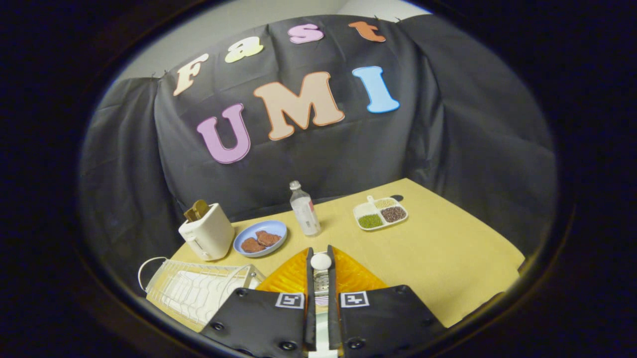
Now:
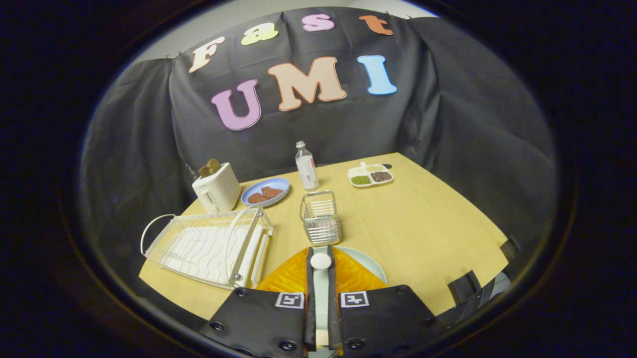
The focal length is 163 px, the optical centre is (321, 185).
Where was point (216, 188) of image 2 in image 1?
[204, 235]
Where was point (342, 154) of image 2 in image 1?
[345, 185]
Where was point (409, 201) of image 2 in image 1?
[431, 243]
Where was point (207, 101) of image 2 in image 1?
[193, 129]
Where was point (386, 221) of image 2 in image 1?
[406, 275]
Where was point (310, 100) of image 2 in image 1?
[304, 126]
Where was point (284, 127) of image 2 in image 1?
[278, 157]
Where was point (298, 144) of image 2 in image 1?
[292, 185]
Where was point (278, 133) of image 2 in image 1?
[273, 163]
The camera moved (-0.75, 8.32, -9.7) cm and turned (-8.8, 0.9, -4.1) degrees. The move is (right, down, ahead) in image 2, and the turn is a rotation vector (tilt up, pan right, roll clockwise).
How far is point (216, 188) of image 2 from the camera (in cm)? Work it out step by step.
Same point in image 1: (204, 235)
Lens distortion: too large to triangulate
Depth ~ 53.2 cm
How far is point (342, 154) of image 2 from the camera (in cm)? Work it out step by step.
Same point in image 1: (345, 185)
Lens distortion: small
Corrected for the turn = (345, 185) rotated by (8.8, -0.9, 4.1) degrees = (343, 161)
Disparity in y = 161 - 154 = 7 px, too small to triangulate
Depth ~ 88.9 cm
